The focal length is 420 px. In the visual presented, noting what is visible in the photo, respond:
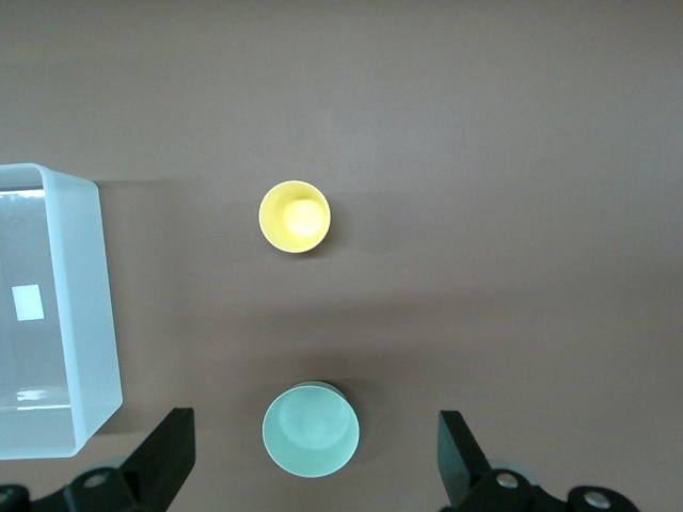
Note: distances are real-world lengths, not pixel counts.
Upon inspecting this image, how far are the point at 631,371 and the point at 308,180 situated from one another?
1.604ft

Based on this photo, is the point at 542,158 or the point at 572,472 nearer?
the point at 542,158

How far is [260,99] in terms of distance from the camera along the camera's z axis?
1.653ft

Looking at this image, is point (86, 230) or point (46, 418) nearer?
point (86, 230)

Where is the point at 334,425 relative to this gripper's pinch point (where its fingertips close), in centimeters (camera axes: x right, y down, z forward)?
(-0.3, 15.8, 38.7)

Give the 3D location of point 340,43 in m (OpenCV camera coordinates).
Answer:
(-0.005, -0.261, 0.493)

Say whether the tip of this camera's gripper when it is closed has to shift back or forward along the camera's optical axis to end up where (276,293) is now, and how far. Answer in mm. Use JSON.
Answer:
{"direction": "forward", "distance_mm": 374}

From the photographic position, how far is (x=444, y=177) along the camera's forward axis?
0.512 meters

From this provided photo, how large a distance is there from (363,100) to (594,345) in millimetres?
432

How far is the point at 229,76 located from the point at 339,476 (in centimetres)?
54.4

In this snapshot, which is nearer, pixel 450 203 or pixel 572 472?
pixel 450 203

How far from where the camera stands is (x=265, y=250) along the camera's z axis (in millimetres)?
529

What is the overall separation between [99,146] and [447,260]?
1.518 ft

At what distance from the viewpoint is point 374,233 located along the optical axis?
0.523 metres

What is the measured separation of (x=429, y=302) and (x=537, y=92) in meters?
0.288

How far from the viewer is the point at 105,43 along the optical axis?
0.500 m

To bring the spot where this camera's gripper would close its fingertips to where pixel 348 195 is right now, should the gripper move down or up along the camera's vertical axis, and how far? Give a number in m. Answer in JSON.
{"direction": "up", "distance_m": 0.143}

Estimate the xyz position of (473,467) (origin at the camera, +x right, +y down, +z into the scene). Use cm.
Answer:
(3.5, 5.7, 11.3)

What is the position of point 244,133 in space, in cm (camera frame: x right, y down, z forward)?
(-12.4, -15.7, 51.0)

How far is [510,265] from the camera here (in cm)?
52.4

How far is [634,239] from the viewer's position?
0.516 meters

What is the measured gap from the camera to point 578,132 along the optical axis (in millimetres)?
500

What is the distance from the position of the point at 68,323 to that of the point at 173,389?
0.170 m

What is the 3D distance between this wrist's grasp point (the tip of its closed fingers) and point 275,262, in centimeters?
38.0

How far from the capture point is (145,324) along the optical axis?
0.549 m
